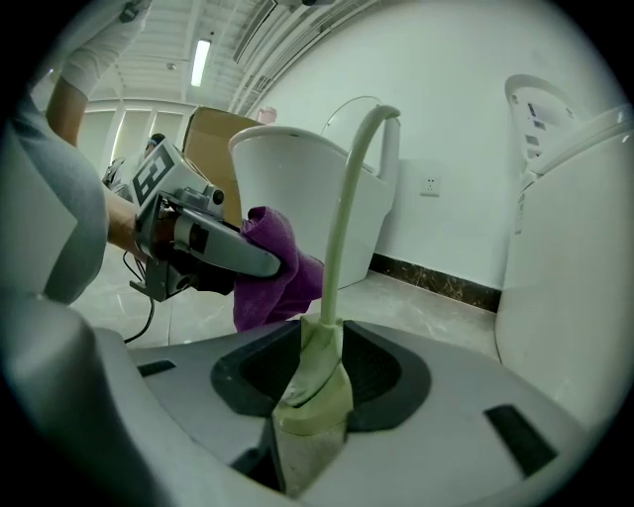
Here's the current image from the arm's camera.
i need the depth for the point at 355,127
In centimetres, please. Roughly 51.9 centimeters.
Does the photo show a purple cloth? Yes.
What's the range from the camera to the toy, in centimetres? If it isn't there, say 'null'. null
